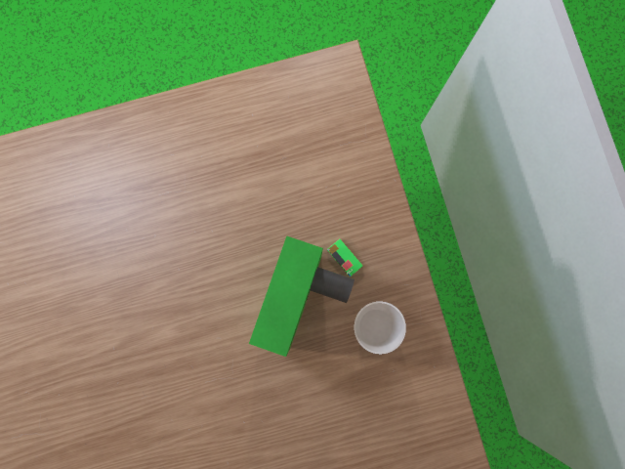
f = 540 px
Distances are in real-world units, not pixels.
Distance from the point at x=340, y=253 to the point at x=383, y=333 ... 0.159 metres
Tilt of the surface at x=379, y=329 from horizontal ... 0 deg
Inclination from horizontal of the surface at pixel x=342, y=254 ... 0 deg
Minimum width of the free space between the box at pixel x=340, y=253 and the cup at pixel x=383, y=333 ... 0.064 metres
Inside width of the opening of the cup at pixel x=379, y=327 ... 0.081 metres
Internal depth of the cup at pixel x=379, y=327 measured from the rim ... 0.053 metres
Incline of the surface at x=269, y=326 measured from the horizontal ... 0 deg
